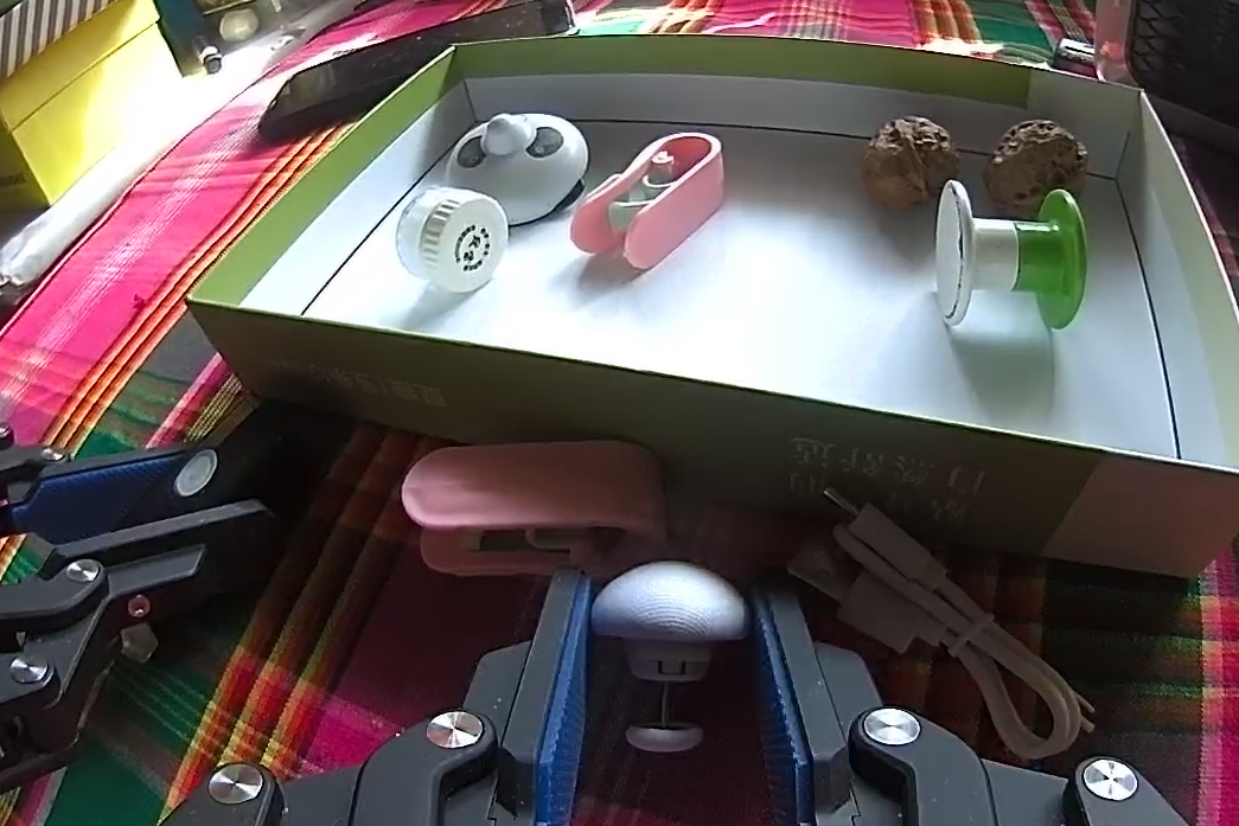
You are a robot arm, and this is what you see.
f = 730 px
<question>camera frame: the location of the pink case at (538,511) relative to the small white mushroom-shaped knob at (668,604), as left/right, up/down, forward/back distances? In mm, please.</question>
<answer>left: 22, up: 12, forward: 18</answer>
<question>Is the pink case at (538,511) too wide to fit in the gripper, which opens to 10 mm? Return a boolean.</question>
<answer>true</answer>
